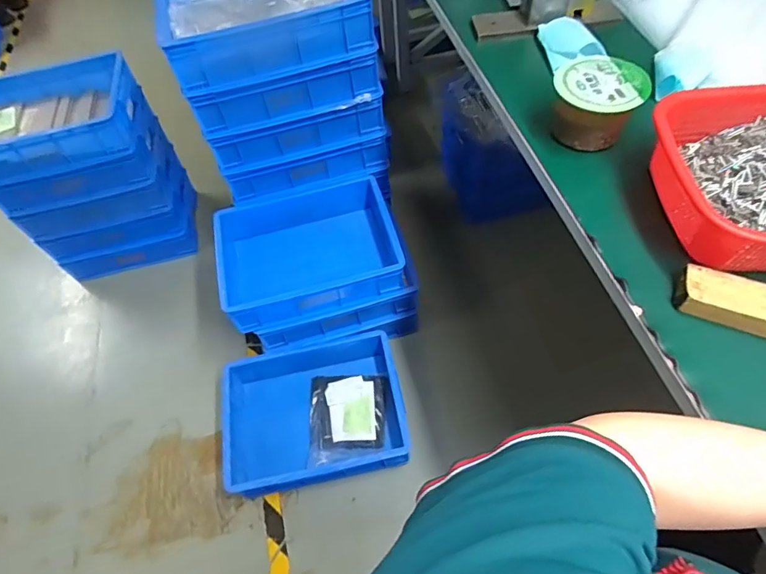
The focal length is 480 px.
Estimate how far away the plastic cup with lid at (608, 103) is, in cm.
56.6
